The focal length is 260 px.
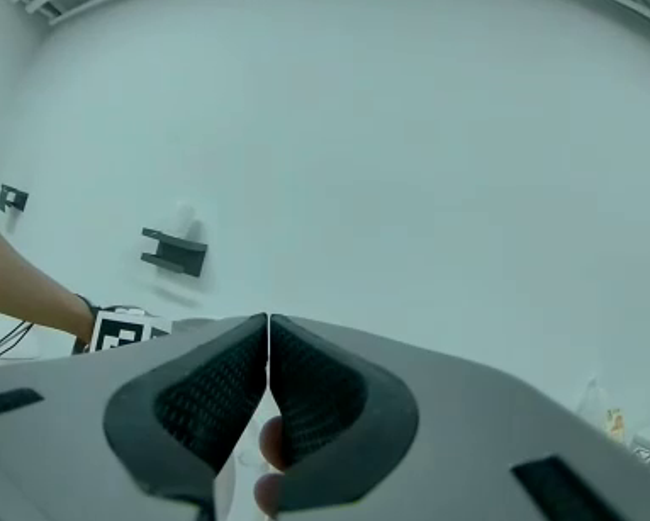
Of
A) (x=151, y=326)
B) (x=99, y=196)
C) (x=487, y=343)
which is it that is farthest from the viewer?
(x=99, y=196)

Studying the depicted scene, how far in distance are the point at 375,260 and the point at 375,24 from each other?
787mm

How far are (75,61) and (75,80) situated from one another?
213 mm

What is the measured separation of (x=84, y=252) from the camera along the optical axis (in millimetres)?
671

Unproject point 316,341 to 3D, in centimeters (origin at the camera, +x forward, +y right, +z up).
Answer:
(9.3, -0.2, -2.9)

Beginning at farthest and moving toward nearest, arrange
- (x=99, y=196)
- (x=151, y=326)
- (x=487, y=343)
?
1. (x=99, y=196)
2. (x=487, y=343)
3. (x=151, y=326)

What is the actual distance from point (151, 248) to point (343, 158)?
0.617m

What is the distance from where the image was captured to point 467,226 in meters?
0.620

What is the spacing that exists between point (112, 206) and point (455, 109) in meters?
1.136

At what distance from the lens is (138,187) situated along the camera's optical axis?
66.7 centimetres

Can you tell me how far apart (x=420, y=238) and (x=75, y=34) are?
2299mm

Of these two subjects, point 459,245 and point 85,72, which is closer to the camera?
point 459,245

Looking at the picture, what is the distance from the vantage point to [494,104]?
62.2cm

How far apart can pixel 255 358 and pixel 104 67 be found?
4.929ft

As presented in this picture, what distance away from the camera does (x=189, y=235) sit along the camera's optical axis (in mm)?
653

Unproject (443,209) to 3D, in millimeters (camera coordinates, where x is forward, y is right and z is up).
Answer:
(624, 300, 115)

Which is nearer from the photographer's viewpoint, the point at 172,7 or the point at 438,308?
the point at 438,308

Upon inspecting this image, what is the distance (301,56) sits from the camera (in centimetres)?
65.5

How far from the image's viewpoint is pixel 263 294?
2.098 ft

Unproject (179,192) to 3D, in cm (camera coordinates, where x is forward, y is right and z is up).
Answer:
(65.9, -43.1, 18.7)

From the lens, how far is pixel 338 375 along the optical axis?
8.0cm

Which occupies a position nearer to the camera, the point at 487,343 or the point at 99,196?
the point at 487,343

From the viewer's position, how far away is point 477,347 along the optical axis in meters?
0.612
